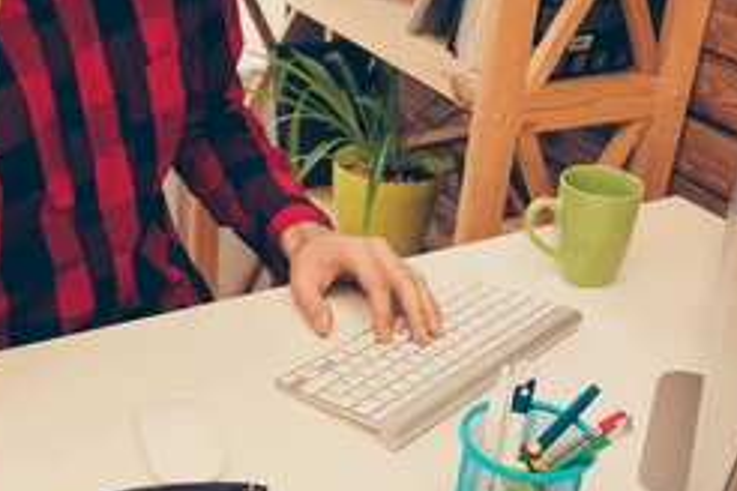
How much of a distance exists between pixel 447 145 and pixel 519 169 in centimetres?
45

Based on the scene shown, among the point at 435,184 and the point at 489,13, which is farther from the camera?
the point at 435,184

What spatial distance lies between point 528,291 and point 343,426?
34cm

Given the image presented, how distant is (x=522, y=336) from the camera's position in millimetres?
1132

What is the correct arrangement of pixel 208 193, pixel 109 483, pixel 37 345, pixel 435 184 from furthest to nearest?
1. pixel 435 184
2. pixel 208 193
3. pixel 37 345
4. pixel 109 483

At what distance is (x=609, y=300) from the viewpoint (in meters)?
1.24

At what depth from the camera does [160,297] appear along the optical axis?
1340 millimetres

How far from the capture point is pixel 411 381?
105 cm

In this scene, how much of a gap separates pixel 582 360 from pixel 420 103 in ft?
3.53

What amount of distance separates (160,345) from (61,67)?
0.30 m

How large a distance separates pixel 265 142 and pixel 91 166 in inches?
9.9

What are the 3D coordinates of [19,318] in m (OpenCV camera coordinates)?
(-0.36, 0.07, 1.21)

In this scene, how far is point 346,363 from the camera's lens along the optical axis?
3.50 ft

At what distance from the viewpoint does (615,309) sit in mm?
1228

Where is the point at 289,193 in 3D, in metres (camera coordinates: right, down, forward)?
(-0.09, -0.06, 1.36)

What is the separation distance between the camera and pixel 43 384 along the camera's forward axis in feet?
3.29

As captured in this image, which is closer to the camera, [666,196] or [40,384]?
[40,384]

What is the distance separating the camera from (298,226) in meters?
1.31

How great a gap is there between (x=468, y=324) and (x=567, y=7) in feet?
1.52

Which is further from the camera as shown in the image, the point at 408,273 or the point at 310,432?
the point at 408,273

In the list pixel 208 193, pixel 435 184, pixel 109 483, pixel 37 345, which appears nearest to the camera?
pixel 109 483

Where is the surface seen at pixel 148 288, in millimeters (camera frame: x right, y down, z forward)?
(-244, 48, 1329)

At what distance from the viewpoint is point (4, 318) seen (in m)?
1.19
